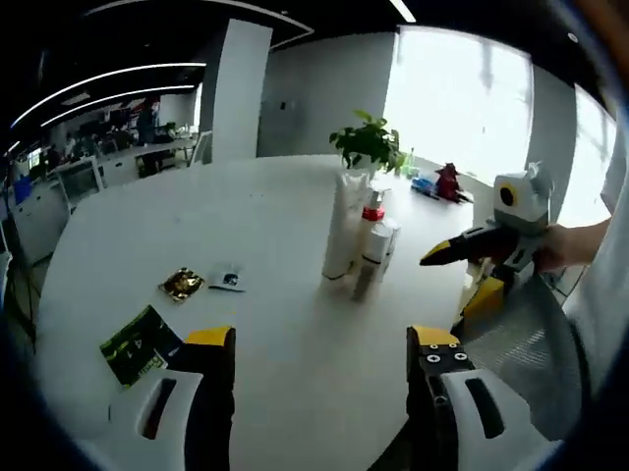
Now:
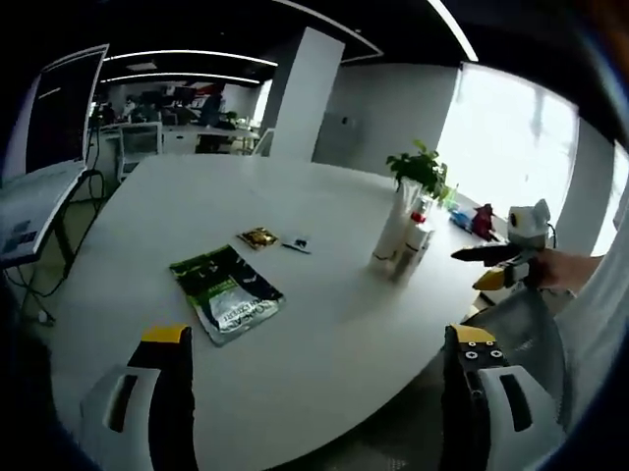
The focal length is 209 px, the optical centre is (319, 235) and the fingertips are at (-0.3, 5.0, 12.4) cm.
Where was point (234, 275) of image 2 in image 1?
[159, 348]
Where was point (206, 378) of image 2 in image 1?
out of view
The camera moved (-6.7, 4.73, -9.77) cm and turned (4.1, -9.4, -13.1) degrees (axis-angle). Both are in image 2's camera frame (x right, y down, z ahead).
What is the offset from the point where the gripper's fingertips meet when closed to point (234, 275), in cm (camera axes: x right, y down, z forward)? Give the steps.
Same point in image 1: (159, 348)
Lens distortion: too large to triangulate
Depth ≈ 29.2 cm
Right of the camera ≈ -12.7 cm
Down from the camera ≈ 6.0 cm
From the fingertips = (right, down, depth) - fingertips = (-12.7, 6.0, 29.2) - (-0.3, 5.0, 12.4) = (-12.4, 1.0, 16.8) cm
Would closing now pinch that exact spot? no
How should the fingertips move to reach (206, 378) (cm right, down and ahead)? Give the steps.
Same point in image 1: out of view, so can't triangulate
Depth ≈ 15.1 cm
Right of the camera ≈ -11.3 cm
Down from the camera ≈ 14.4 cm
From the fingertips = (right, down, depth) - fingertips = (-11.3, 14.4, 15.1) - (-0.3, 5.0, 12.4) = (-11.0, 9.4, 2.7) cm
Would closing now pinch that exact spot? no
